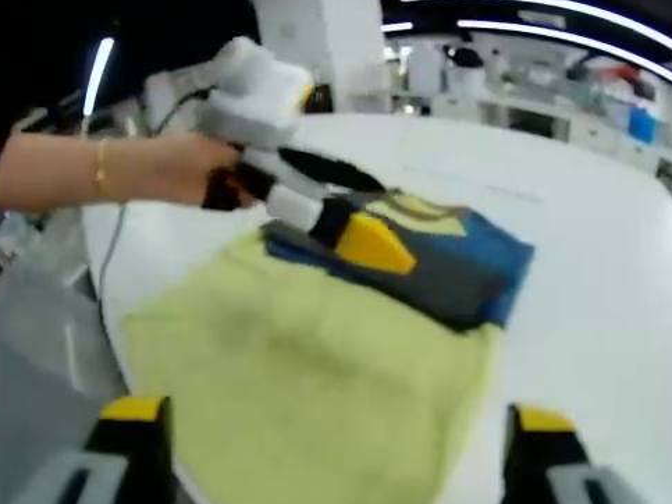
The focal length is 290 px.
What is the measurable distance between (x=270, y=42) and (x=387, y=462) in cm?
357.2

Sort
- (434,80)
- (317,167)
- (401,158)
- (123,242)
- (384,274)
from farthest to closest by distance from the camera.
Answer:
(434,80) > (401,158) > (123,242) > (384,274) > (317,167)

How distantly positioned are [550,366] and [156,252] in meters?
0.542

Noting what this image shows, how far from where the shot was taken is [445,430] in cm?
15.9

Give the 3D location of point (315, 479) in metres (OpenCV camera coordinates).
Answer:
(-0.013, 0.143, 0.143)

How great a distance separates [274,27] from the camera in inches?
96.56

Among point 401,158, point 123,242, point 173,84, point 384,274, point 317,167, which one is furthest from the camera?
point 173,84

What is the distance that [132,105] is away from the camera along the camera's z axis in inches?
164.99

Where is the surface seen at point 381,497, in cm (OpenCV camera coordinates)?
(2.8, 14.6, 12.8)

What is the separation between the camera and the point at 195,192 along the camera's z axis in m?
0.207

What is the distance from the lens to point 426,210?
1.315 feet

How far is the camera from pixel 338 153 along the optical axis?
28.22 inches

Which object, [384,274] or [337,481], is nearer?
[337,481]

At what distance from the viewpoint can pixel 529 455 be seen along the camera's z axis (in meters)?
0.058

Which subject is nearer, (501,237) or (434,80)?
(501,237)

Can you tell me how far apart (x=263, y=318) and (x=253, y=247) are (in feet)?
0.447

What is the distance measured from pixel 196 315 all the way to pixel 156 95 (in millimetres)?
6317

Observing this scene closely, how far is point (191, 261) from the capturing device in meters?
0.383

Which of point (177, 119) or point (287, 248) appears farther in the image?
point (177, 119)

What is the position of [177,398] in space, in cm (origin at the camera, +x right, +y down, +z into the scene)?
(-13.6, 12.4, 20.0)

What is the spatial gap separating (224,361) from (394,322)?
0.505 ft

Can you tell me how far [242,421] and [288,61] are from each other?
330.7 cm

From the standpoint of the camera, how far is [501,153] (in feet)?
2.048
